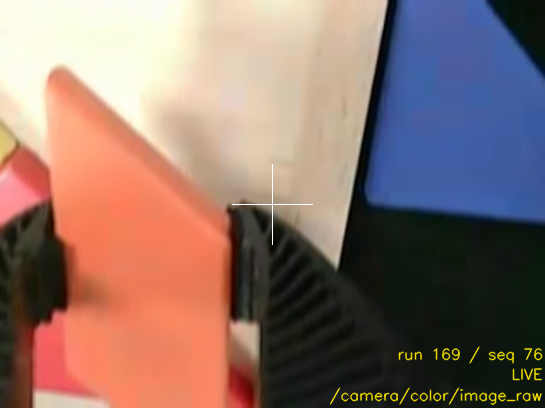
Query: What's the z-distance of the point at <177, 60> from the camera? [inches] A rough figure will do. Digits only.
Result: 5
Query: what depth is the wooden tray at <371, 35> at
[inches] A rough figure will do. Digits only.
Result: 5
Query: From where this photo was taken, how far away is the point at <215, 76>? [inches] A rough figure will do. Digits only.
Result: 5
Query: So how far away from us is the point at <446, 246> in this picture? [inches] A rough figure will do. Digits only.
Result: 6
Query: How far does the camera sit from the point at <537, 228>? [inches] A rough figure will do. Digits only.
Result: 6
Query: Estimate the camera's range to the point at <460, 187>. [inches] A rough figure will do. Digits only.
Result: 6
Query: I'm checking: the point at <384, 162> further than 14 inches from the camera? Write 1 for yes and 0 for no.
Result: 0
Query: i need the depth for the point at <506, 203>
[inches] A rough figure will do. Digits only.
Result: 6
